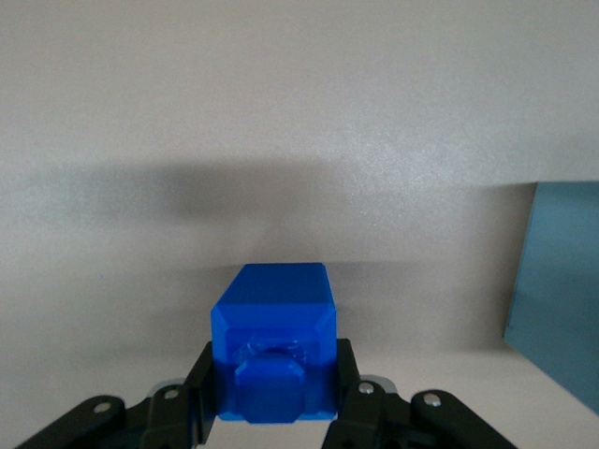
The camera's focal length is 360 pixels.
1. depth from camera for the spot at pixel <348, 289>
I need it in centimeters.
20.0 centimeters.
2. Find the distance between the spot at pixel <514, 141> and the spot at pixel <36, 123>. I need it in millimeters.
About 256 millimeters, straight-line.
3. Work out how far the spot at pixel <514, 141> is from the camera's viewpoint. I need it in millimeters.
191 millimeters.
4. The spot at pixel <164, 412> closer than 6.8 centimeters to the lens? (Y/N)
N
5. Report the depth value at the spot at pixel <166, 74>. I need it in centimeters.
Depth: 18.8 centimeters.
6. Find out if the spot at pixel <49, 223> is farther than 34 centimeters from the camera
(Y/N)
N
